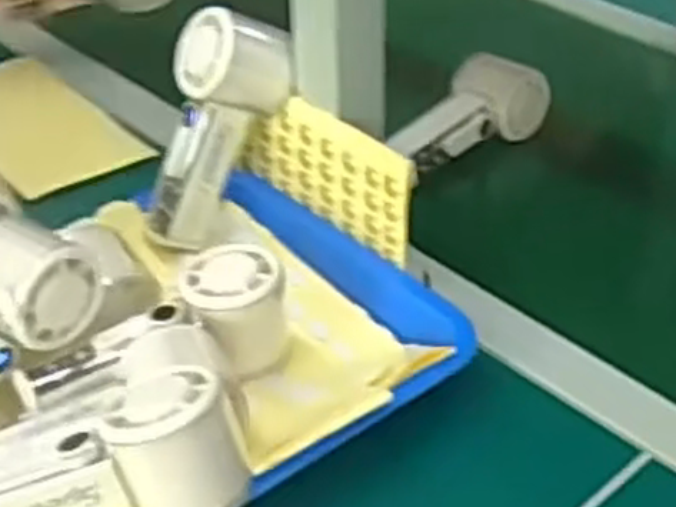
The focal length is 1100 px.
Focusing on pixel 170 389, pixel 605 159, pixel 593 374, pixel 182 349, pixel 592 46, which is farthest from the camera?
pixel 592 46

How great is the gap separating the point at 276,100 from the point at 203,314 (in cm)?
16.8

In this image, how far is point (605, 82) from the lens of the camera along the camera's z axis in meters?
1.199

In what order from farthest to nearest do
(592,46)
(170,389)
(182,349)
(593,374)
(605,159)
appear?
(592,46) → (605,159) → (593,374) → (182,349) → (170,389)

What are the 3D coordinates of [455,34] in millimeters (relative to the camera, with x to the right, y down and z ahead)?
(135, -252, 1255)

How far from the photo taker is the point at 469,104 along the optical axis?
0.846 metres

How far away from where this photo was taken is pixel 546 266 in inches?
42.41

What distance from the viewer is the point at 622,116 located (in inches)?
47.23

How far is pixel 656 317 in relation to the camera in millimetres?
1079

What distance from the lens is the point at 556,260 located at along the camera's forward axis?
107.5 centimetres

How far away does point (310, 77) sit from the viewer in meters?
0.673

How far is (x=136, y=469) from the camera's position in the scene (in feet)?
1.624

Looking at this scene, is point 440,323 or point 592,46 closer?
point 440,323

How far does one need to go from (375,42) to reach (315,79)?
1.72 inches

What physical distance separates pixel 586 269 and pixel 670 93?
0.240 metres

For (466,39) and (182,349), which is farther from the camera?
(466,39)

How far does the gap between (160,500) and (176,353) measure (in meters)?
0.093

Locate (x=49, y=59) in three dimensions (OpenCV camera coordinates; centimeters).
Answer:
(-24.9, -16.8, 95.7)

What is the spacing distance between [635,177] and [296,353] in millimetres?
538

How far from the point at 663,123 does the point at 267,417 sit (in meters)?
0.745

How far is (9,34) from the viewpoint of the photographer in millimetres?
955

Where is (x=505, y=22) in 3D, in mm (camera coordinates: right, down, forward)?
(189, -262, 1229)
